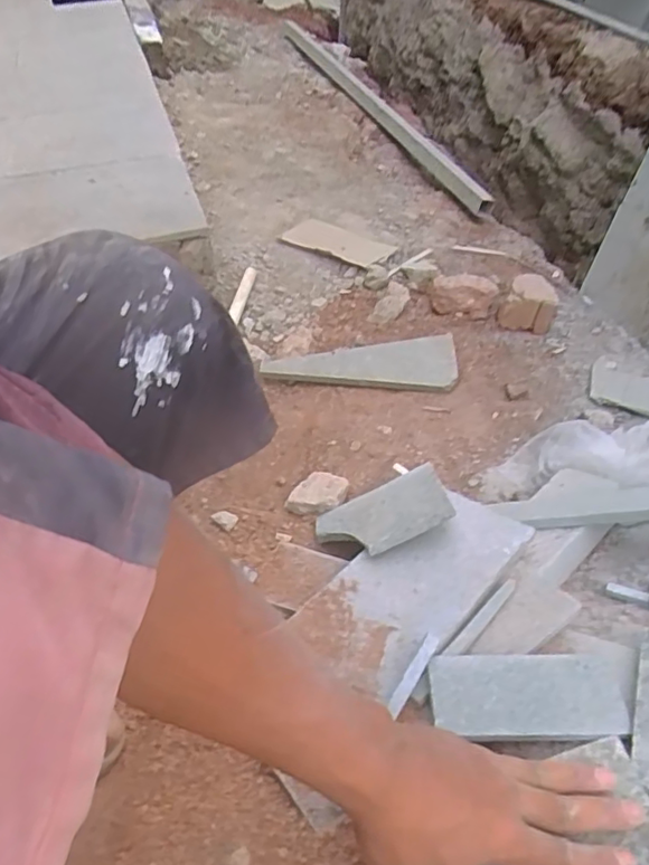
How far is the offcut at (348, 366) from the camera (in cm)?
95.7
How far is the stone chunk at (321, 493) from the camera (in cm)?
76.8
